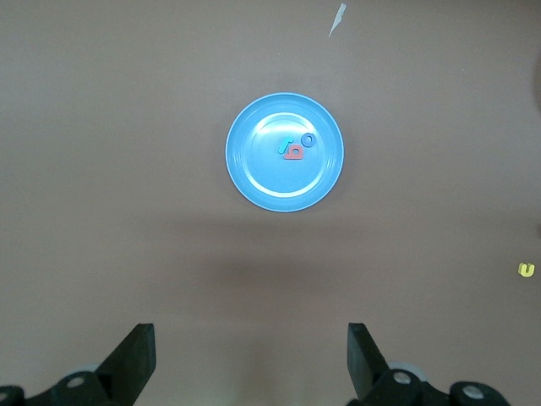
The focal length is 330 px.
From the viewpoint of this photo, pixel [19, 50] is 0.551 meters away.
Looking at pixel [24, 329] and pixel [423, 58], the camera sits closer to pixel [423, 58].
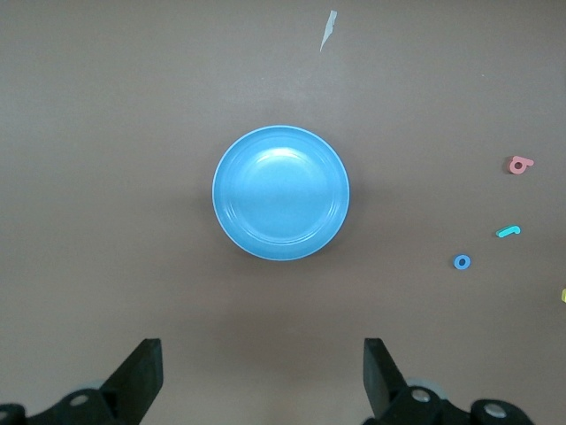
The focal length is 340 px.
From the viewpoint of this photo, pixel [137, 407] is 0.126 meters away.
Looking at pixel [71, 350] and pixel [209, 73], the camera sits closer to pixel [209, 73].
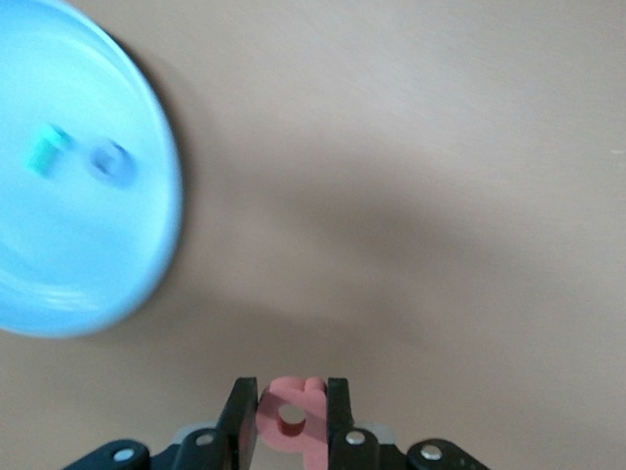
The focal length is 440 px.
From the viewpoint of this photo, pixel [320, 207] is 0.259 meters away.
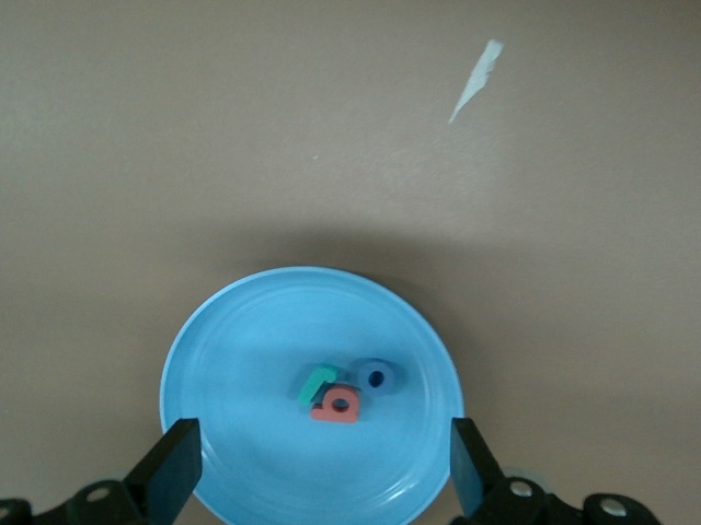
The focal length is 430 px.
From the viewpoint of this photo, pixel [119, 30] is 0.272 meters away.
